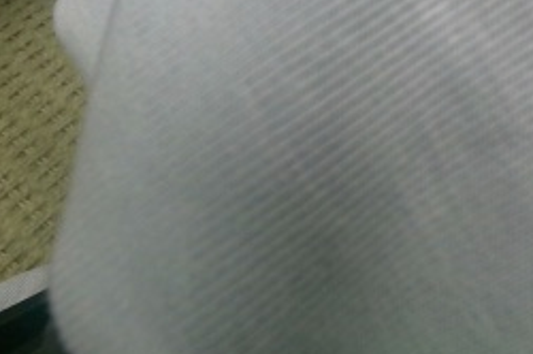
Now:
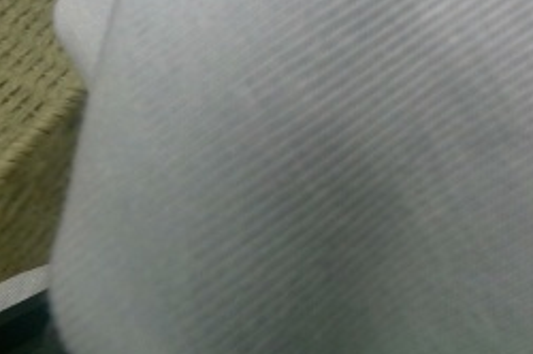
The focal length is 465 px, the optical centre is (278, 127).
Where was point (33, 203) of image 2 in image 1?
hidden
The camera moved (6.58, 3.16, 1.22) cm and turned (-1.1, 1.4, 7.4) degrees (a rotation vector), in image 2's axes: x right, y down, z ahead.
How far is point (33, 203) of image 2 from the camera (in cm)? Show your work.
In image 1: hidden, so can't triangulate
Depth ≈ 17.1 cm
